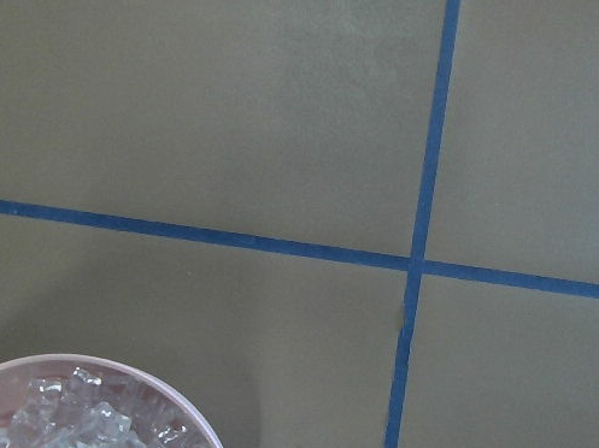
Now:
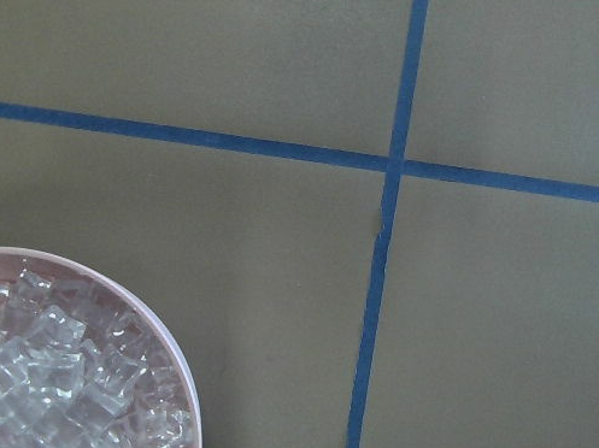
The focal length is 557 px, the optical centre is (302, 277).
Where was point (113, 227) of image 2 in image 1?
[155, 321]
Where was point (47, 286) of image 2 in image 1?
[97, 382]
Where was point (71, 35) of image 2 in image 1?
[121, 147]
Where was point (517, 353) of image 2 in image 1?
[534, 442]
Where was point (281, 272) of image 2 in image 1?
[310, 364]
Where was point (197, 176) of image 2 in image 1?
[233, 274]
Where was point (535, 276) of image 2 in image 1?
[549, 368]
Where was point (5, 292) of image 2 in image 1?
[57, 387]
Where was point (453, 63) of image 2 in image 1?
[468, 173]
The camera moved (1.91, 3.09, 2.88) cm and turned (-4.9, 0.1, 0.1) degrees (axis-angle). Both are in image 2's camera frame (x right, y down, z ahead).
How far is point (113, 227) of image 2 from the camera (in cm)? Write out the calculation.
Same point in image 1: (155, 321)
Lens distortion: small
With the camera's turn undone = (155, 321) rotated by (4.9, -0.1, -0.1) degrees = (154, 274)
Parallax in y = 274 - 227 = 47 px
Pixels from centre = 274 - 277 = -3 px
Depth = (focal length × move down - pixels from centre × move ahead) / parallax = (557 × 3.09 - (-3) × 2.88) / 47 = (1721.13 - (-8.64)) / 47 = 1729.77 / 47 = 36.8 cm
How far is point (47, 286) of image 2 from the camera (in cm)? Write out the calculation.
Same point in image 1: (97, 382)
Lens distortion: small
With the camera's turn undone = (97, 382) rotated by (4.9, -0.1, -0.1) degrees = (99, 334)
Parallax in x = 99 - 47 = 52 px
Pixels from centre = 99 - 302 = -203 px
Depth = (focal length × move right - pixels from centre × move ahead) / parallax = (557 × 1.91 - (-203) × 2.88) / 52 = (1063.87 - (-584.64)) / 52 = 1648.51 / 52 = 31.7 cm
